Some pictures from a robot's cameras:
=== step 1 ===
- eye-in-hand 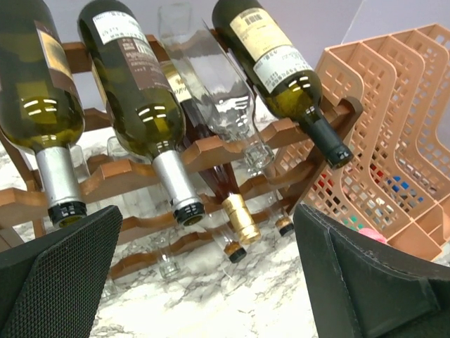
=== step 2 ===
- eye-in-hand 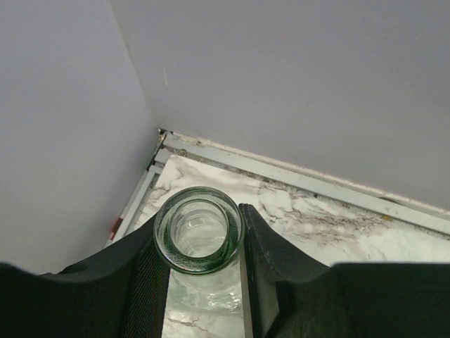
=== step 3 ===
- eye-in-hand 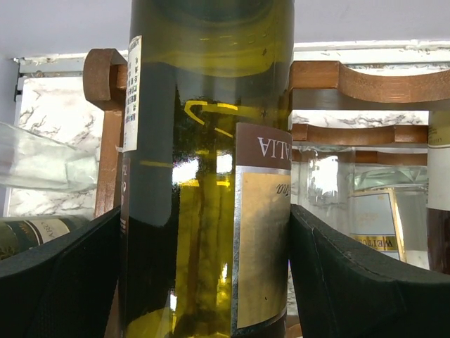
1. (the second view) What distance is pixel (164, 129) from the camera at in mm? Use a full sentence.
Seen from the camera, pixel (164, 129) lies at a depth of 486 mm.
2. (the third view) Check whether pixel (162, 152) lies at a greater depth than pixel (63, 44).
No
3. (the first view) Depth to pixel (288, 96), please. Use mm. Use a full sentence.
The distance from the camera to pixel (288, 96) comes out to 367 mm.
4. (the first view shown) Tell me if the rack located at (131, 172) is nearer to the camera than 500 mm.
Yes
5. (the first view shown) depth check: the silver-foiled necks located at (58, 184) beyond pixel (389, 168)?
No
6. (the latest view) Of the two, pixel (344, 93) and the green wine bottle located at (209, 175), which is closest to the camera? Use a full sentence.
Weighing pixel (344, 93) against the green wine bottle located at (209, 175) for camera distance, the nearer is the green wine bottle located at (209, 175).
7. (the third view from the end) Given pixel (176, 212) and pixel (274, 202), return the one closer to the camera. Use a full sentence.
The nearer to the camera, of pixel (176, 212) and pixel (274, 202), is pixel (176, 212).
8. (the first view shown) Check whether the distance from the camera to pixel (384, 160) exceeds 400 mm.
Yes
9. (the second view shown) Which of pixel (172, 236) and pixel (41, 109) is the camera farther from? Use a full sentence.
Checking pixel (172, 236) against pixel (41, 109), the farther from the camera turns out to be pixel (41, 109).
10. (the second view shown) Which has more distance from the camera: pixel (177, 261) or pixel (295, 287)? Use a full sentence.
In terms of distance to the camera, between pixel (295, 287) and pixel (177, 261) the larger belongs to pixel (177, 261).
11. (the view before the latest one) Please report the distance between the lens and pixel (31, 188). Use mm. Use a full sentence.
Measured from the camera, pixel (31, 188) is 271 mm away.
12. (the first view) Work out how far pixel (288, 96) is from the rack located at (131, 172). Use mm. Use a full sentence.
Going straight from pixel (288, 96) to the rack located at (131, 172) covers 205 mm.
